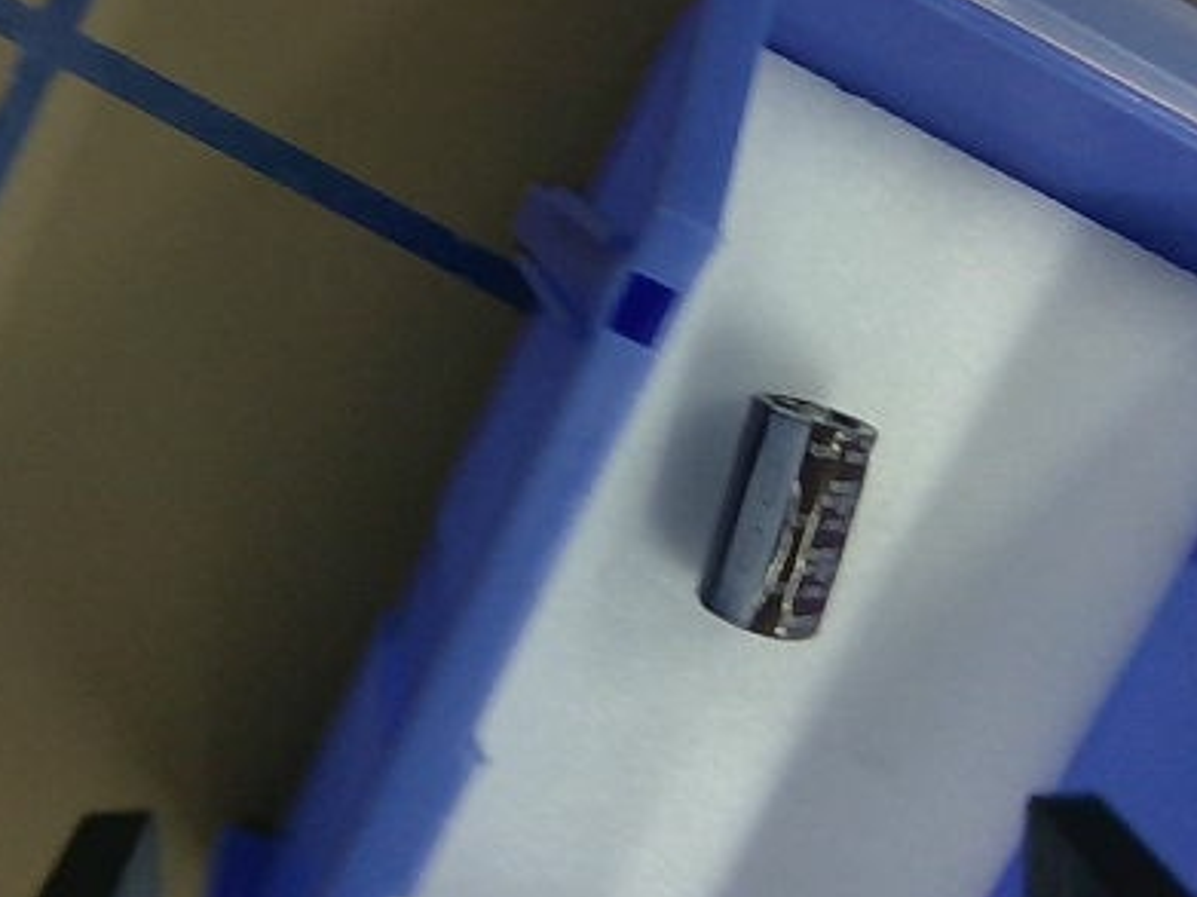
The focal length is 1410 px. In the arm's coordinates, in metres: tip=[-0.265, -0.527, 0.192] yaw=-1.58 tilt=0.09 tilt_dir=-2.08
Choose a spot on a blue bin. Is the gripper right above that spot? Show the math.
Blue bin: at (500, 589)
Going straight down, the gripper lands at: (506, 580)
Offset right in the image ≈ -0.001 m
Offset up in the image ≈ -0.001 m
Image right, in the arm's axes = (cos(yaw), sin(yaw)) = (cos(-1.58), sin(-1.58)) = (-0.009, -1.000)
Image up, in the arm's axes = (-sin(yaw), cos(yaw)) = (1.000, -0.009)
Move = offset right * image right + offset up * image up = -0.001 * (-0.009, -1.000) + (-0.001) * (1.000, -0.009) = (-0.001, 0.001) m
Goal = tip + move = (-0.265, -0.527) + (-0.001, 0.001) = (-0.266, -0.526) m
Length of the move = sqrt((-0.001)^2 + 0.001^2) = 0.001 m
Lined up (within 0.02 m)? 0.001 < 0.02, so yes
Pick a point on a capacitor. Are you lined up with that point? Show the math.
Capacitor: at (791, 515)
Going straight down, the gripper lands at: (506, 580)
Offset right in the image ≈ 0.078 m
Offset up in the image ≈ -0.017 m (as if seen from straight overhead; perspective puts the point's pixel above the landing spot)
Image right, in the arm's axes = (cos(yaw), sin(yaw)) = (cos(-1.58), sin(-1.58)) = (-0.009, -1.000)
Image up, in the arm's axes = (-sin(yaw), cos(yaw)) = (1.000, -0.009)
Move = offset right * image right + offset up * image up = 0.078 * (-0.009, -1.000) + (-0.017) * (1.000, -0.009) = (-0.018, -0.078) m
Goal = tip + move = (-0.265, -0.527) + (-0.018, -0.078) = (-0.283, -0.605) m
Length of the move = sqrt((-0.018)^2 + (-0.078)^2) = 0.080 m
Lined up (within 0.02 m)? 0.080 >= 0.02, so no
